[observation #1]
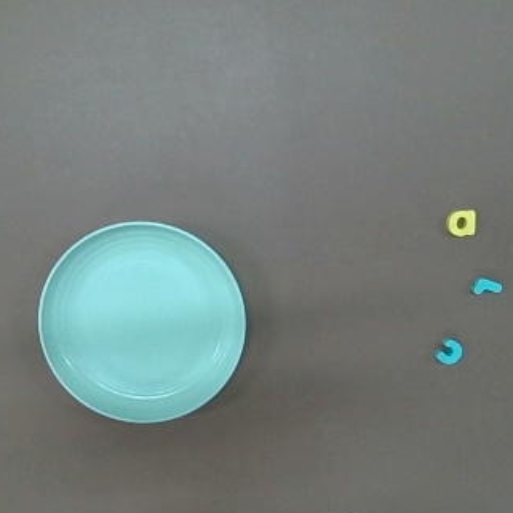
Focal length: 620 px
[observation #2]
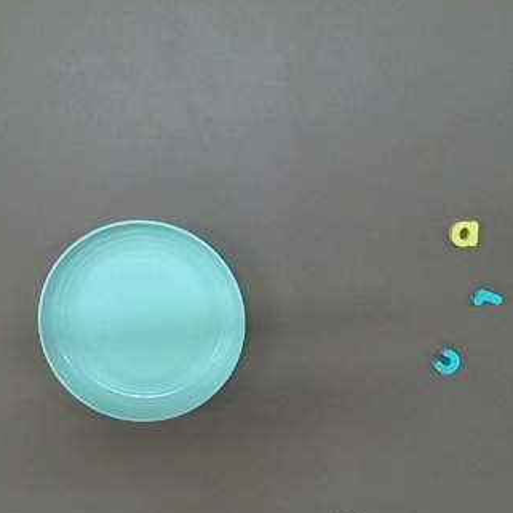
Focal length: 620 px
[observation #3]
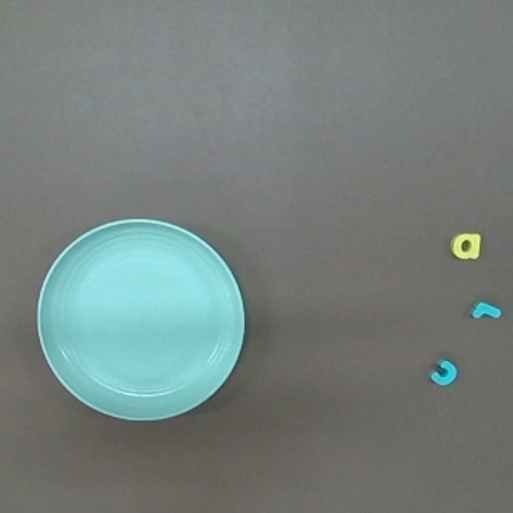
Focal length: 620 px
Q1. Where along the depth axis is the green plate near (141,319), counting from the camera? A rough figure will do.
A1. 0.61 m.

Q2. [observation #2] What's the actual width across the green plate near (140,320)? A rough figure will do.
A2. 0.20 m.

